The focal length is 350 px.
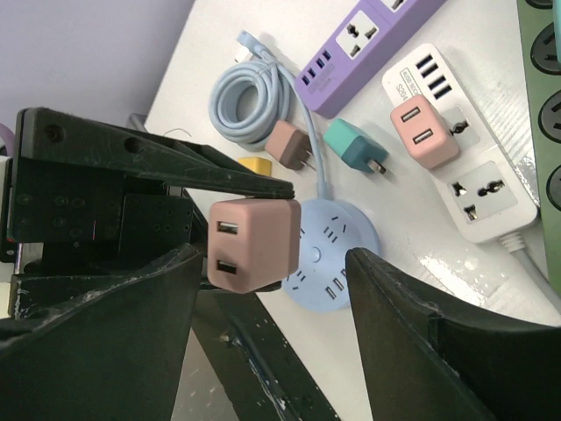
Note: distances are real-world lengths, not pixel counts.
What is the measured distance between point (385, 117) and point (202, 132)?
0.29 metres

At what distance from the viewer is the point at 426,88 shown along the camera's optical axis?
0.27m

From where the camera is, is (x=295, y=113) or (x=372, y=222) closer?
(x=372, y=222)

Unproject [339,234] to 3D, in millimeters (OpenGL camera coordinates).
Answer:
(56, -24, -312)

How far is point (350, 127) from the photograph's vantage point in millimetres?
302

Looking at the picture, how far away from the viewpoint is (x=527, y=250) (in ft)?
0.78

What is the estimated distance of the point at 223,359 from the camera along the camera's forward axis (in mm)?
446

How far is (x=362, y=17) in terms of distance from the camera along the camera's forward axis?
1.009ft

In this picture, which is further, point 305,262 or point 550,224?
point 305,262

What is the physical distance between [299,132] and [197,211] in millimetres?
215

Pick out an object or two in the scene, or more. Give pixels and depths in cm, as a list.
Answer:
- purple strip (368, 39): 30.3 cm
- white power strip (456, 175): 24.7 cm

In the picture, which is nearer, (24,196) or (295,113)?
(24,196)

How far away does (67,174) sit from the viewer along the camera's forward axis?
16.2 centimetres

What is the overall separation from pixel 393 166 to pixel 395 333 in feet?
0.81

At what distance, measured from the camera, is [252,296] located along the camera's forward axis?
1.380 ft

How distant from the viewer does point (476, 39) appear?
271 millimetres

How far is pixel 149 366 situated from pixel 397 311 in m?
0.07

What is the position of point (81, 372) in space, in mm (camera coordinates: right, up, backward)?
(-35, -30, -61)
